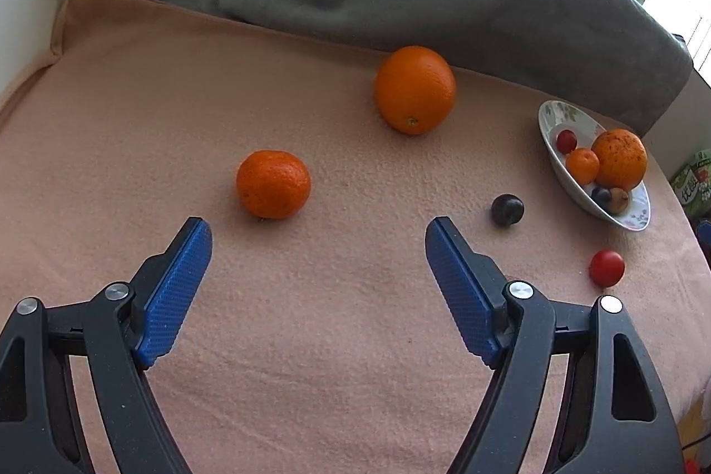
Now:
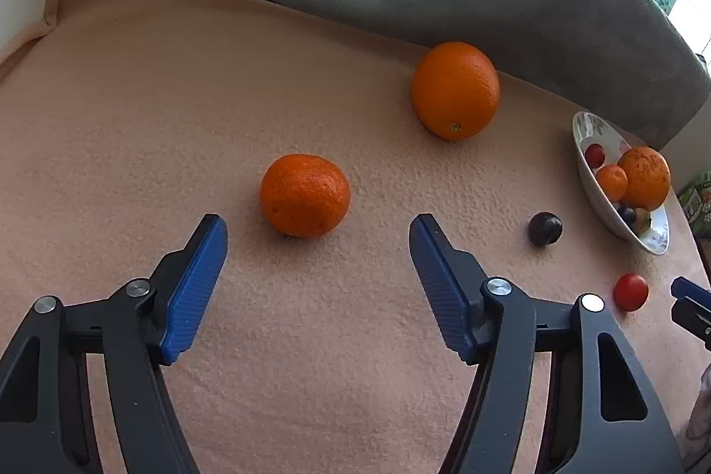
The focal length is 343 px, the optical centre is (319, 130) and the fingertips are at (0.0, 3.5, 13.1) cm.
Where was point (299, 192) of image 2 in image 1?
[264, 178]
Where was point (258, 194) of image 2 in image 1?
[235, 185]
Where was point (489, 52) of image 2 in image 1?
[448, 52]
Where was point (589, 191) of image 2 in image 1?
[559, 174]
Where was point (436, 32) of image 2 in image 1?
[398, 38]
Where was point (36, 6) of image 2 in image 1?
[43, 39]
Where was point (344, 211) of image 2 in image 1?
[306, 195]
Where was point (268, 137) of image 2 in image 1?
[245, 140]
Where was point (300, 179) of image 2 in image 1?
[265, 168]
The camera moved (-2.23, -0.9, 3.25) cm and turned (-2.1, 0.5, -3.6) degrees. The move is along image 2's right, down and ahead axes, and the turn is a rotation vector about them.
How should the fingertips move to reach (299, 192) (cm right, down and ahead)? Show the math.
Match in image 1: (264, 178)
Lens distortion: small
Corrected for the turn = (264, 178) rotated by (2.1, -0.5, 3.6) degrees = (259, 162)
Shift in x = 259 - 299 = -40 px
Pixels from centre = 259 - 319 = -60 px
Depth = (focal length * move right - pixels from centre * move ahead) / shift = (343 * (-2.23) - (-60) * 3.25) / (-40) = (-764.89 - (-195)) / (-40) = -569.89 / (-40) = 14.2 cm
Right of the camera = (x - centre x) * depth / focal length = (299 - 319) * 14.2 / 343 = -0.8 cm
Down from the camera = (y - centre y) * depth / focal length = (192 - 130) * 14.2 / 343 = 2.6 cm
Offset = (right, down, depth) - fingertips = (-0.8, 2.6, 14.2) - (0.0, 3.5, 13.1) = (-0.8, -0.9, 1.1) cm
Would the fingertips close on that exact spot? maybe
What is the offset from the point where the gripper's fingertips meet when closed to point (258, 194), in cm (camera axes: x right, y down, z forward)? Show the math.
Match in image 1: (235, 185)
Lens distortion: too large to triangulate
Estimated depth: about 16.3 cm
Right of the camera = (x - centre x) * depth / focal length = (258 - 319) * 16.3 / 343 = -2.9 cm
Down from the camera = (y - centre y) * depth / focal length = (194 - 130) * 16.3 / 343 = 3.0 cm
Offset = (right, down, depth) - fingertips = (-2.9, 3.0, 16.3) - (0.0, 3.5, 13.1) = (-2.9, -0.5, 3.2) cm
Would the fingertips close on that exact spot? no
